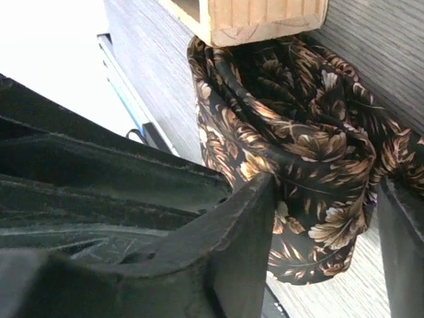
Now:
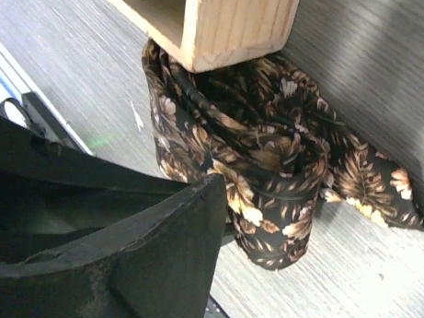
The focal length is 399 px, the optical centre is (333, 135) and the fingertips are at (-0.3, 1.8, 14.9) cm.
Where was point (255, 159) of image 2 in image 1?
[287, 152]
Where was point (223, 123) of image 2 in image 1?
[258, 112]
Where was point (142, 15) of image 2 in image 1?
out of view
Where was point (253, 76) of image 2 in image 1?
[295, 69]
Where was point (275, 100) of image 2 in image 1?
[318, 95]
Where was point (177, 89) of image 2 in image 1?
[219, 79]
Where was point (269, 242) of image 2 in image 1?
[297, 248]
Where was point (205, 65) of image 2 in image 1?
[226, 40]
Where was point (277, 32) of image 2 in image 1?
[310, 7]
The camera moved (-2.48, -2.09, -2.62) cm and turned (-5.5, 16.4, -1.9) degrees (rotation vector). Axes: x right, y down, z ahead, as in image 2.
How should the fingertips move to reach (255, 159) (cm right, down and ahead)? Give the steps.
In image 1: (287, 152)
Lens distortion: small
Corrected for the turn = (287, 152) rotated by (5.5, -16.4, 1.9) degrees = (164, 110)
Shift in x = 164 - 255 = -91 px
Pixels from centre = 164 - 333 = -169 px
Depth = (focal length * move right - pixels from centre * move ahead) / shift = (399 * (-2.48) - (-169) * (-2.62)) / (-91) = (-989.52 - 442.78) / (-91) = -1432.3 / (-91) = 15.7 cm
Right of the camera = (x - centre x) * depth / focal length = (255 - 333) * 15.7 / 399 = -3.1 cm
Down from the camera = (y - centre y) * depth / focal length = (159 - 135) * 15.7 / 399 = 0.9 cm
From the fingertips = (right, down, depth) - fingertips = (-3.1, 0.9, 15.7) - (-0.3, 1.8, 14.9) = (-2.8, -0.9, 0.8) cm
Is that point where the fingertips would close? maybe
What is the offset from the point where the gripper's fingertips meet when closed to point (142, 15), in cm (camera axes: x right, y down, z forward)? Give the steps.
In image 1: out of view, so can't triangulate
Depth: about 14.4 cm
Right of the camera = (x - centre x) * depth / focal length = (142 - 333) * 14.4 / 399 = -6.9 cm
Down from the camera = (y - centre y) * depth / focal length = (15 - 135) * 14.4 / 399 = -4.3 cm
From the fingertips = (right, down, depth) - fingertips = (-6.9, -4.3, 14.4) - (-0.3, 1.8, 14.9) = (-6.6, -6.1, -0.5) cm
Is that point where the fingertips would close? no
